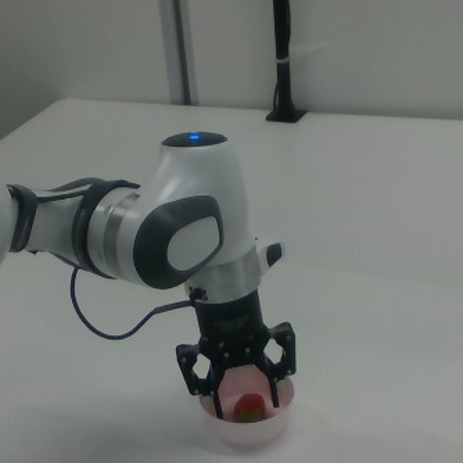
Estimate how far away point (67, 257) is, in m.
0.889
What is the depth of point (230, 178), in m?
0.860
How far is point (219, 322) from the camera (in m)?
0.932
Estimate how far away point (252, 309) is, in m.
0.937
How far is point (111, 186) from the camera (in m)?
0.872
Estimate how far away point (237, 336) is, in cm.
93.9
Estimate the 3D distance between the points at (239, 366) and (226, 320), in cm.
8.3
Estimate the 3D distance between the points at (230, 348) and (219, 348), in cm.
1.3
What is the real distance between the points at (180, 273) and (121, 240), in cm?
6.7
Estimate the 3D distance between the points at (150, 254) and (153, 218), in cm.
3.4
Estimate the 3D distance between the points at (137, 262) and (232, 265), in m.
0.129
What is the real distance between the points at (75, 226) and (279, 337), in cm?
28.2
